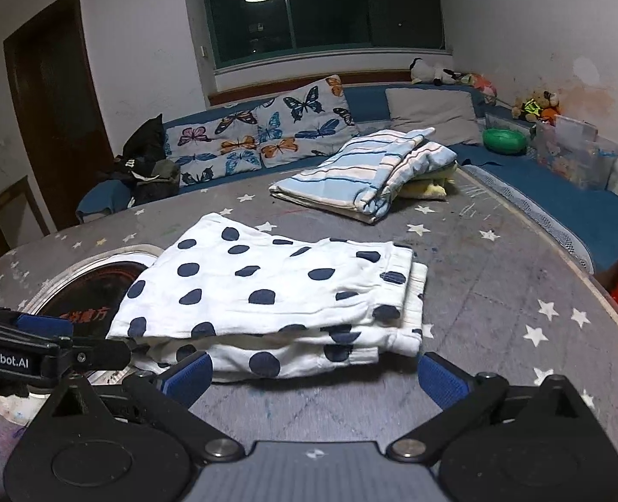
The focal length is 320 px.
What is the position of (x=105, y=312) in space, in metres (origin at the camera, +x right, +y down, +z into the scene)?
(-0.242, 0.068, 0.320)

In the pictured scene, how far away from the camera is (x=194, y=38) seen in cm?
171.7

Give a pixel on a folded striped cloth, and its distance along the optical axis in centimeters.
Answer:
[358,173], 41.0 centimeters

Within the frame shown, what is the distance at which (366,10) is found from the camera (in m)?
2.147

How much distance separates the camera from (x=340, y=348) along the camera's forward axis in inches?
7.80

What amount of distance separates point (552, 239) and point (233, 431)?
396 mm

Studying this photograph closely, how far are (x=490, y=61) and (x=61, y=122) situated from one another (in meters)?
3.245

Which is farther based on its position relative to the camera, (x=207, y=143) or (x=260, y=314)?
(x=207, y=143)

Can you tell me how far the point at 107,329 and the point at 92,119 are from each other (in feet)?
7.732

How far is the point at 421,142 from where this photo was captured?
1.397ft

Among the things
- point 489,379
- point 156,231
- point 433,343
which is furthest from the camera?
point 156,231

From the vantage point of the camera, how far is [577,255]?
0.727m

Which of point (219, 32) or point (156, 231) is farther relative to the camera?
point (219, 32)

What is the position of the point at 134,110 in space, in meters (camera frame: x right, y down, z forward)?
(-1.201, -0.997, 1.840)

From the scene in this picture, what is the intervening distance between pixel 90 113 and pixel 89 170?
46.2 cm

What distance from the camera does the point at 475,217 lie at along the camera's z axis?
373 mm

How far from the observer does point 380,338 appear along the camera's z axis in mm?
193

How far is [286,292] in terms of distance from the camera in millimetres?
225
